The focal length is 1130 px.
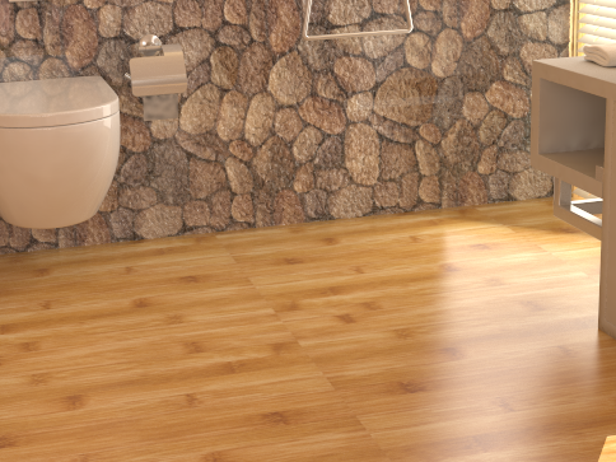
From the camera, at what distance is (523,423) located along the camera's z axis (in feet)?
7.36

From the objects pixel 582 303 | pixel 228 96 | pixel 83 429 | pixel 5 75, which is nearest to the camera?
pixel 83 429

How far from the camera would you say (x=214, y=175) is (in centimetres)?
332

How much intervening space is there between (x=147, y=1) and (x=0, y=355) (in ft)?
3.68

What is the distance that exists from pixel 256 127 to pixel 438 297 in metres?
0.79

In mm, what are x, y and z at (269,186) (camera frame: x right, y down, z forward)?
(-117, -133, 3386)

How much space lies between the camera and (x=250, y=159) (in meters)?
3.34

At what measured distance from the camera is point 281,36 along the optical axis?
129 inches

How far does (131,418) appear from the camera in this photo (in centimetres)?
225

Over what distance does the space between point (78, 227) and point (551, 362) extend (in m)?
1.42

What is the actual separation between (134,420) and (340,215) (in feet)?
4.53

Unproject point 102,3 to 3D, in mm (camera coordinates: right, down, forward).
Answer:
(-571, -635, 3079)

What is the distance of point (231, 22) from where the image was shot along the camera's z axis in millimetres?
3207

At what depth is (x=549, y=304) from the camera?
2.83 meters

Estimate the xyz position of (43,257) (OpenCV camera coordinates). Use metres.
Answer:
(-0.76, 0.08, 3.20)

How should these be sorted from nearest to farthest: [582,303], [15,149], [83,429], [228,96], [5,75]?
[83,429] < [15,149] < [582,303] < [5,75] < [228,96]

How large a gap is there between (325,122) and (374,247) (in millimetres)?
412

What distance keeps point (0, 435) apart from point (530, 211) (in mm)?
1938

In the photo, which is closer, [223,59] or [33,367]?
[33,367]

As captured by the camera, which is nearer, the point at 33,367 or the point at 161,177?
the point at 33,367

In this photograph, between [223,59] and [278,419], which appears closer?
[278,419]

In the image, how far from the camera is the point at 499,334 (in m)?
2.65

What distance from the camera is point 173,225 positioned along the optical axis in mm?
3330
